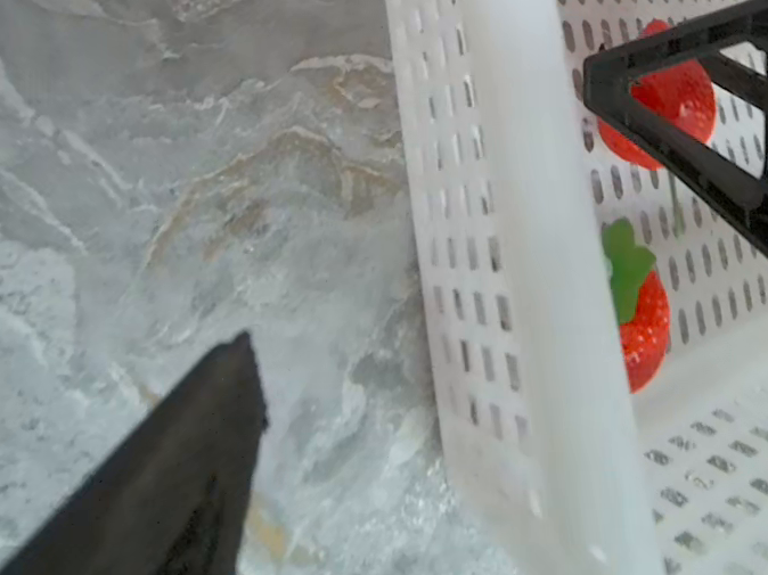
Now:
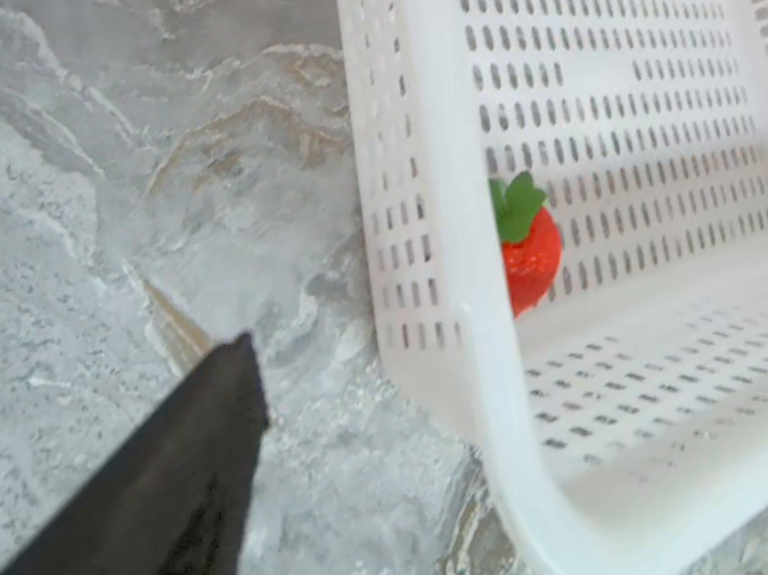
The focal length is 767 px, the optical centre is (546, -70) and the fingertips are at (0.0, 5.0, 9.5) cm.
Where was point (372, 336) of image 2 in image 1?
[433, 428]
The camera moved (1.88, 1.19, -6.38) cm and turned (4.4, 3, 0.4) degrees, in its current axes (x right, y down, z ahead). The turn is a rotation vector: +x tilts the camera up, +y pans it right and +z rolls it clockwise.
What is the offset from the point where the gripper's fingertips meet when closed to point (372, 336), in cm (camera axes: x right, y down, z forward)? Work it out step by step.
Same point in image 1: (433, 428)
Lens distortion: small
With the camera's turn undone = (433, 428) rotated by (-4.4, -3, -0.4) degrees = (388, 523)
Shift in y = 523 − 336 = 187 px
Pixels from centre = 523 − (-70) = 593 px
Depth = (focal length × move down − pixels from centre × move ahead) / shift = (767 × 1.19 − 593 × (-6.38)) / 187 = (912.73 − (-3783.34)) / 187 = 4696.07 / 187 = 25.1 cm
Right of the camera ≈ -5.7 cm
Down from the camera ≈ 12.4 cm
From the fingertips = (right, down, depth) − fingertips = (-5.7, 12.4, 25.1) − (0.0, 5.0, 9.5) = (-5.7, 7.4, 15.6) cm
Would the fingertips close on that exact spot? no
